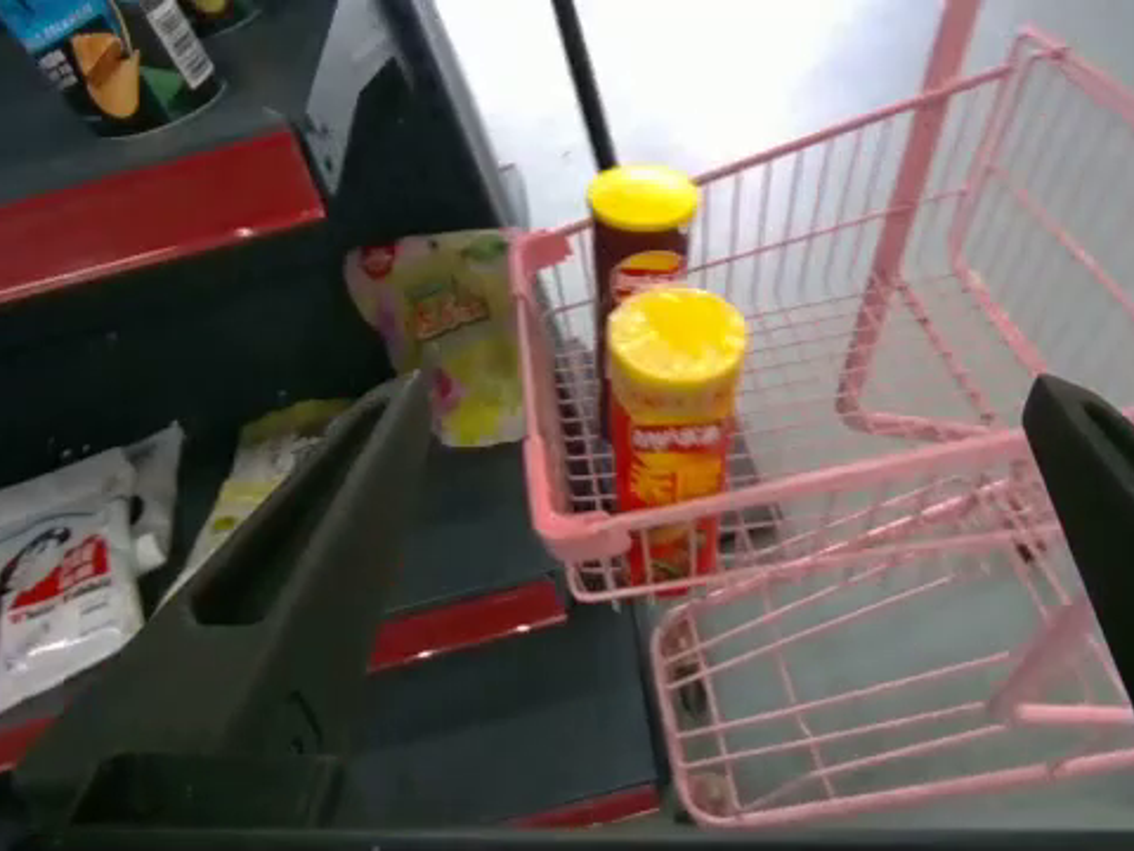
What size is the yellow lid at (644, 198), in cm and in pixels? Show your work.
Real span ~ 6.6 cm
Edge pixels: (589, 198), (698, 198)
Span in the image = 698 - 589 = 109 px
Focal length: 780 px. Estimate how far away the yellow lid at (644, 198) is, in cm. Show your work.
Distance = focal length * real span / span in the image = 780 * 6.6 / 109 = 47.2 cm
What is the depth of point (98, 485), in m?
0.757
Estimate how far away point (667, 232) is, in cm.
46.6
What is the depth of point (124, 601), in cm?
69.1
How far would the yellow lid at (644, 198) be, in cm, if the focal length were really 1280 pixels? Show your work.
Distance = focal length * real span / span in the image = 1280 * 6.6 / 109 = 77.5 cm
